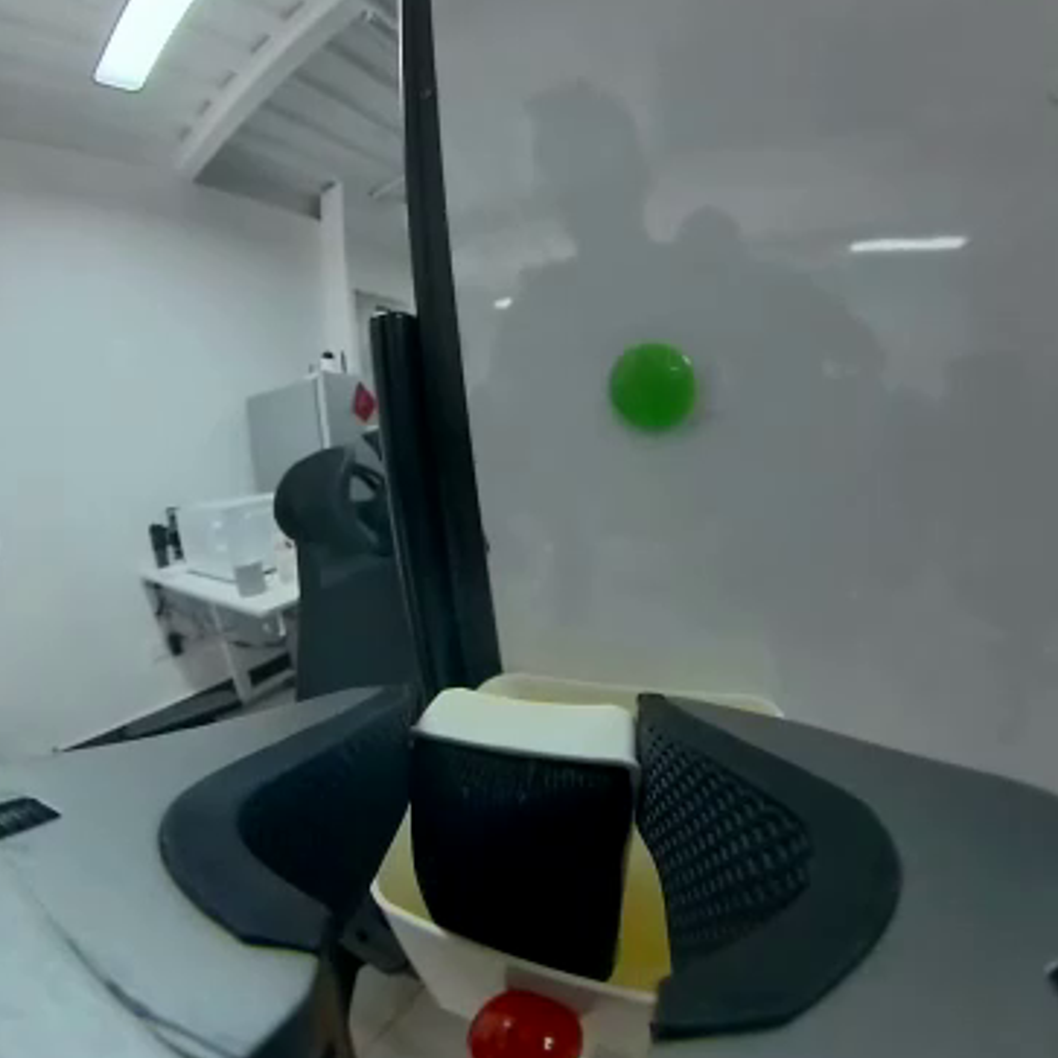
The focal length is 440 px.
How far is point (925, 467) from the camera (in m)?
0.126
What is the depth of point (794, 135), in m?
0.129
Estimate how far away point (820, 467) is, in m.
0.142
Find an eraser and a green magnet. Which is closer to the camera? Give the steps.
Eraser: pixel (526, 849), depth ≈ 7.8 cm
Green magnet: pixel (654, 389), depth ≈ 15.9 cm
Depths: 7.8 < 15.9
Closer to the camera: eraser
